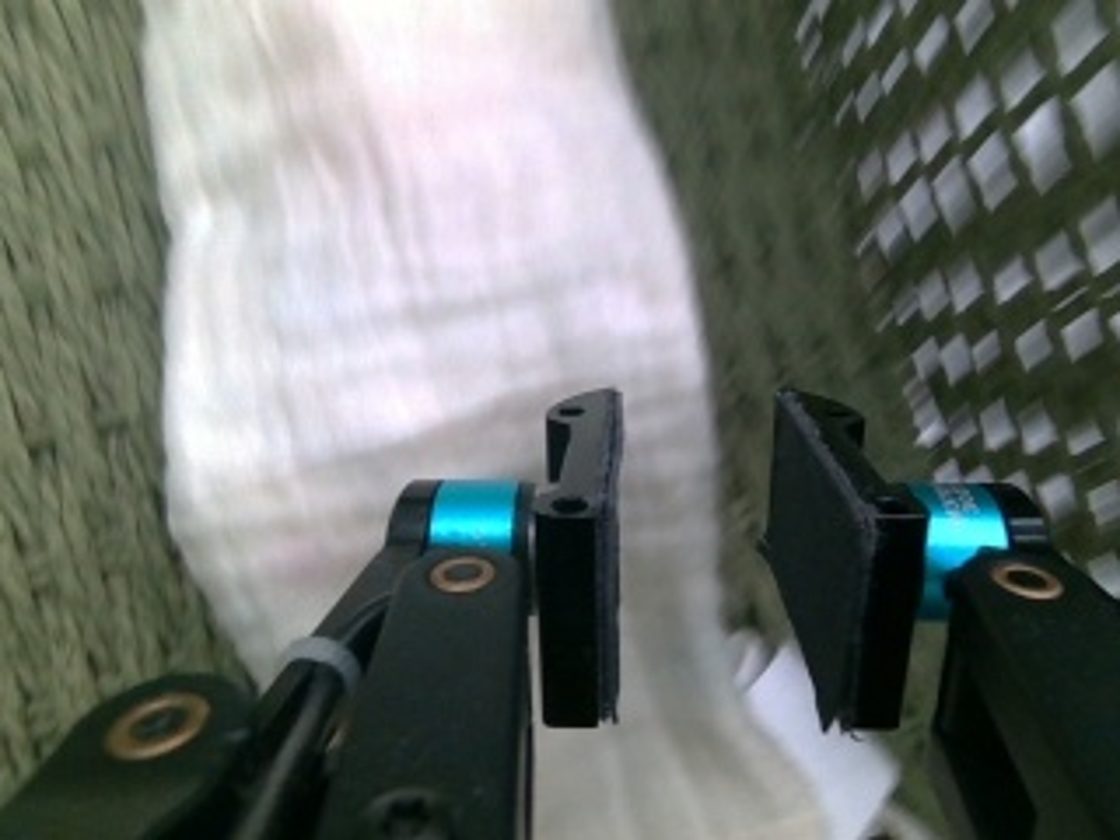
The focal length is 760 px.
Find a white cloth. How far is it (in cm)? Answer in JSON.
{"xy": [428, 267], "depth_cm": 11.9}
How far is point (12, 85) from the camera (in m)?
0.125
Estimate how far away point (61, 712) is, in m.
0.119
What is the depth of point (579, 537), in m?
0.074
